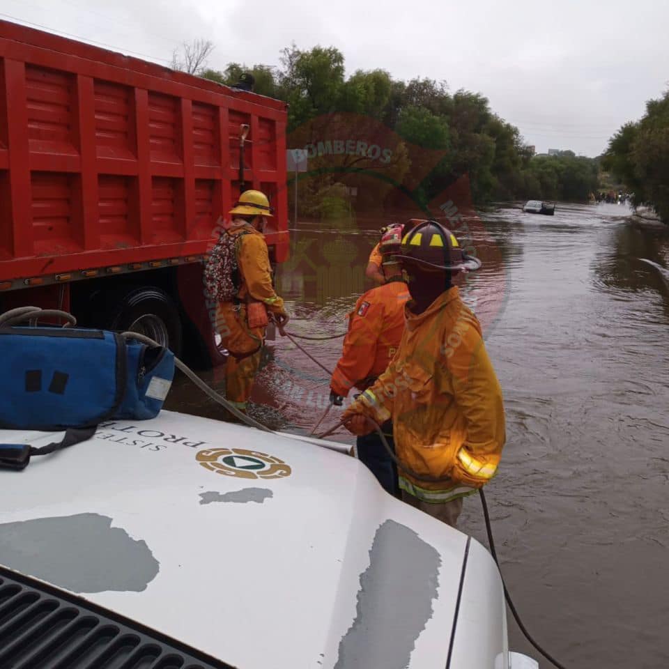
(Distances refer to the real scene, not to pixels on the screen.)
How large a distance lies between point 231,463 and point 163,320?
4485 millimetres

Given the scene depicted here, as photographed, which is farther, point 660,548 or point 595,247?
point 595,247

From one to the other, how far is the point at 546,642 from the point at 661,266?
17.7 meters

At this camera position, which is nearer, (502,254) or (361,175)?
(502,254)

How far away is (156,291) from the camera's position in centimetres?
605

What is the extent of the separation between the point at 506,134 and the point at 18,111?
69.9 m

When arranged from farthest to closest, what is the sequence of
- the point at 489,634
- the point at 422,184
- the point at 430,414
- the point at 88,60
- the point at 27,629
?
the point at 422,184, the point at 88,60, the point at 430,414, the point at 489,634, the point at 27,629

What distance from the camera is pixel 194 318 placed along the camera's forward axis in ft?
22.3

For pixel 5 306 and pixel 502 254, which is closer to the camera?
pixel 5 306

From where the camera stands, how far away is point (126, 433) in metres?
2.17

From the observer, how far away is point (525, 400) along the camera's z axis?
6.76m

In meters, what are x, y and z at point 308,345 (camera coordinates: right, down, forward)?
(-0.33, 0.14, 8.73)

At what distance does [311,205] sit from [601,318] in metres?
23.5

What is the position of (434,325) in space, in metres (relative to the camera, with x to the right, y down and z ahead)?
(0.39, -0.03, 2.68)

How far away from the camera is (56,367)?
2.20 meters

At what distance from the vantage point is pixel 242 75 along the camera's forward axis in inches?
283

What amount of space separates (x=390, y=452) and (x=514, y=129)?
7830 centimetres

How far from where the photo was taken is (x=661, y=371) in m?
7.90

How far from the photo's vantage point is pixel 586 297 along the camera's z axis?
1334cm

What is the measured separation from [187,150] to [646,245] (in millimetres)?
24839

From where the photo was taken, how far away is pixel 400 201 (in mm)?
45156

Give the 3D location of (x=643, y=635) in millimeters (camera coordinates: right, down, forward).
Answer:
(1489, 1452, 3350)

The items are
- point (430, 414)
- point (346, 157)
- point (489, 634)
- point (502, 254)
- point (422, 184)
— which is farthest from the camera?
point (422, 184)
